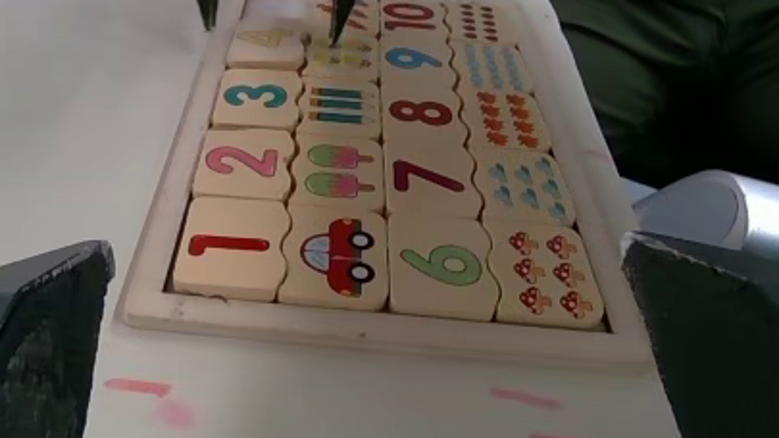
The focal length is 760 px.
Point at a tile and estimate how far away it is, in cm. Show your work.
Location: (441, 279)
Endpoints: (390, 263), (489, 270)
Size in the image = sqrt((489 - 390)^2 + (270 - 263)^2) = 99 px
Real size ≈ 2.7 cm
Depth = focal length * real size / size in the image = 760 * 2.7 / 99 = 20.7 cm
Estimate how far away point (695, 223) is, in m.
0.428
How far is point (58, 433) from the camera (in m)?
0.081
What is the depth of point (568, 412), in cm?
17.5
